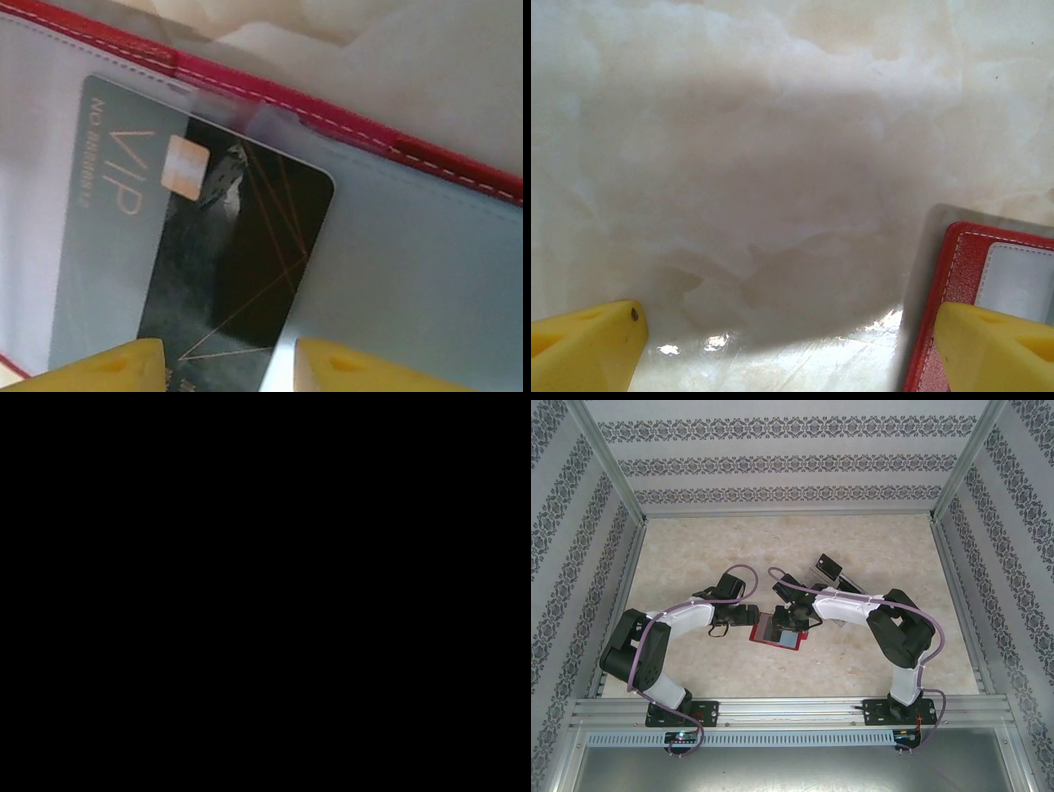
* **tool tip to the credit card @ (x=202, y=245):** 2 centimeters.
